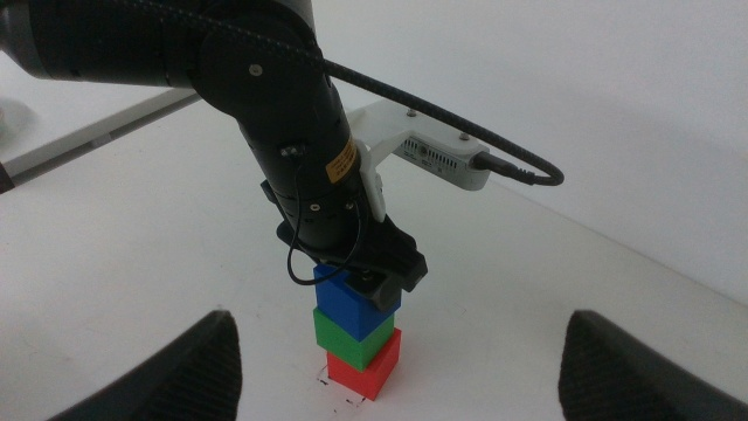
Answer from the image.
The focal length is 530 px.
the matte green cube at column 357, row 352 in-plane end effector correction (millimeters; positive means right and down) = (-22, 188)
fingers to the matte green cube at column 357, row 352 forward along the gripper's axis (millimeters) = 264
